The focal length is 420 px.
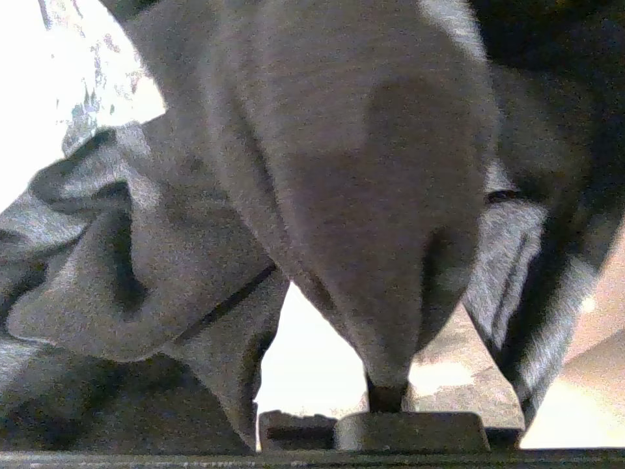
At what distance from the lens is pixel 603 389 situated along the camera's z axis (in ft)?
0.901

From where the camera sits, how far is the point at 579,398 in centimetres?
28.1

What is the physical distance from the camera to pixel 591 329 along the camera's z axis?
28.6cm

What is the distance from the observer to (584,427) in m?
0.268

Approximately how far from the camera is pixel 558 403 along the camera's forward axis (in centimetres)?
29.0

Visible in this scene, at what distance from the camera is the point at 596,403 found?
272mm

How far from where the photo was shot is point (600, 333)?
0.283 m
